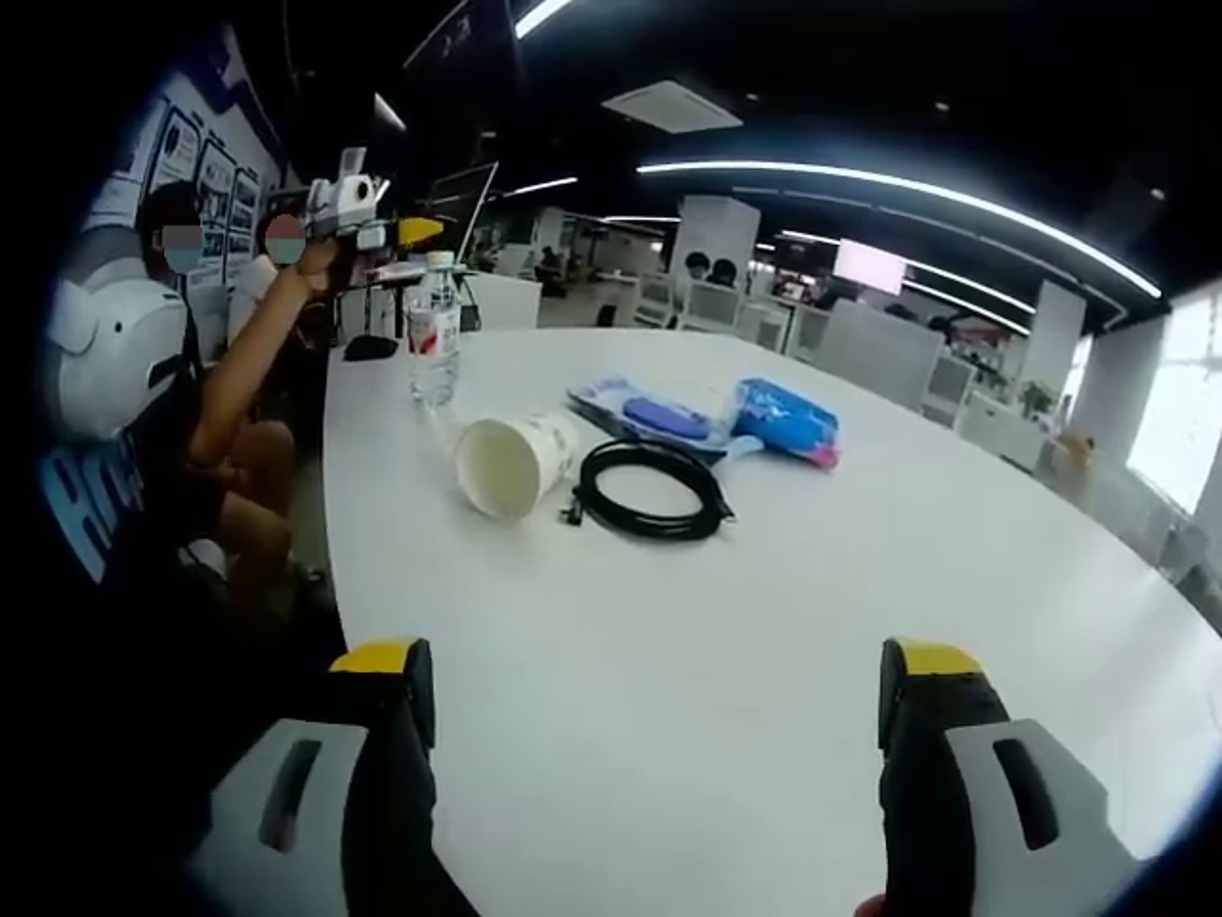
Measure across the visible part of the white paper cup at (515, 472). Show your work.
True size ~ 7.2 cm
Edges: (514, 418), (517, 521)
Size in the image = sqrt((517 - 514)**2 + (521 - 418)**2) = 103 px
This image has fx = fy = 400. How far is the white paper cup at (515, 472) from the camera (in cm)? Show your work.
Distance from the camera = focal length * true size / size in the image = 400 * 7.2 / 103 = 28.0 cm
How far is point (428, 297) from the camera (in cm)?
38.0
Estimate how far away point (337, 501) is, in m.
0.244
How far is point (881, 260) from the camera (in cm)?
331.4
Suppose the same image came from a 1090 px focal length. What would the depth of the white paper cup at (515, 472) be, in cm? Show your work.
Distance from the camera = focal length * true size / size in the image = 1090 * 7.2 / 103 = 76.2 cm
